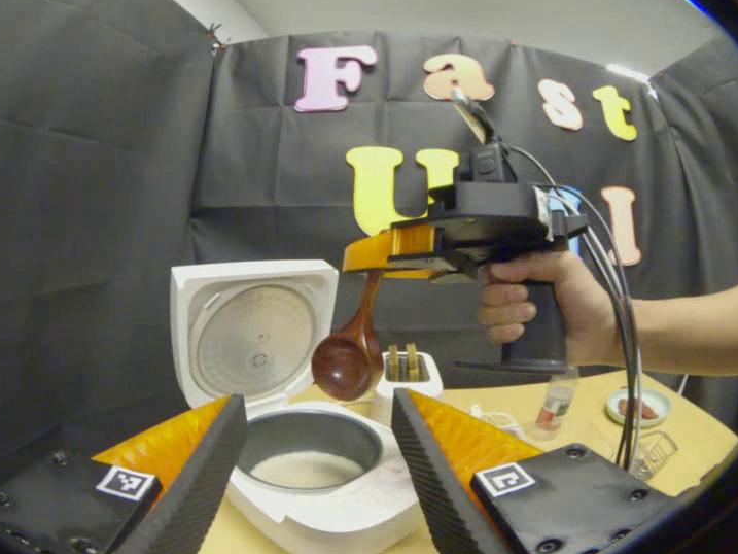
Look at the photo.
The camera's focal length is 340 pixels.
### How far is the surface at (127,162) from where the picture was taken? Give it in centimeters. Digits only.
66.0

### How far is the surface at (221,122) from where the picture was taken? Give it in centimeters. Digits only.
96.6

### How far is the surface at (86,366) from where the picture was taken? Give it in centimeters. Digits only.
56.8

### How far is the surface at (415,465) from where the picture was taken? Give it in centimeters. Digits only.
10.6

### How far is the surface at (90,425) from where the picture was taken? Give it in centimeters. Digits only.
54.2

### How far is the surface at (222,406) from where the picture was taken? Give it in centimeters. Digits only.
12.7

